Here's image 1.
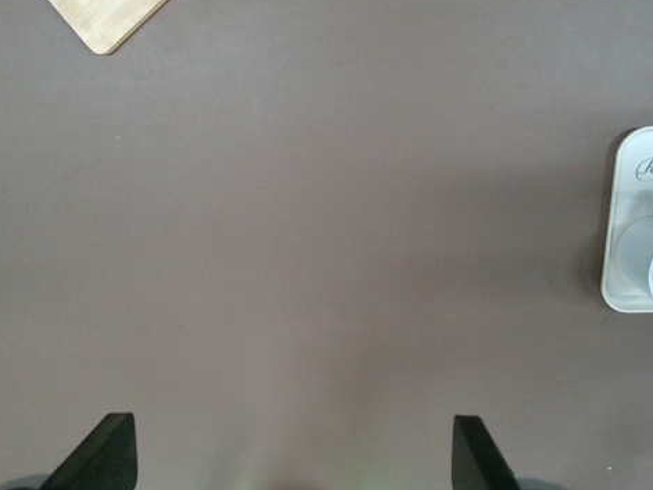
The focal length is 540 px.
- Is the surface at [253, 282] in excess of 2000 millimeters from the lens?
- no
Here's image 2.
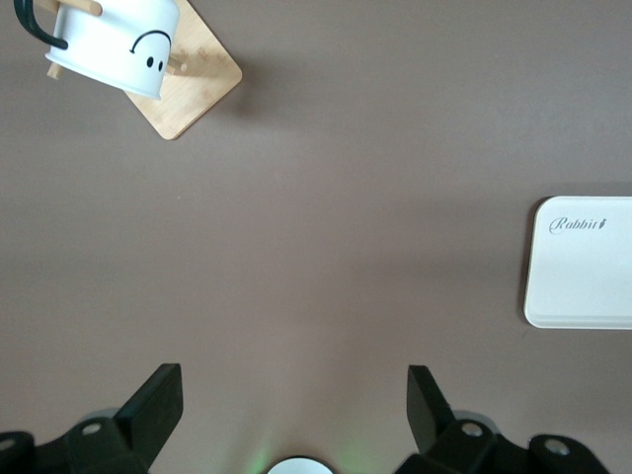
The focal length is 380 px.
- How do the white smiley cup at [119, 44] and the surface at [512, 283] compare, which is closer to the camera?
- the white smiley cup at [119, 44]
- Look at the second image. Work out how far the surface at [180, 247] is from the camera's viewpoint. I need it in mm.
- ~643 millimeters
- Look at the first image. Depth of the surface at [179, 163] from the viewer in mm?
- ~629 millimeters
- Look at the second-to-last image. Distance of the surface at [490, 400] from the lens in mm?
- ~692 millimeters
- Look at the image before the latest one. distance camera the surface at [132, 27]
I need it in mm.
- ~588 millimeters
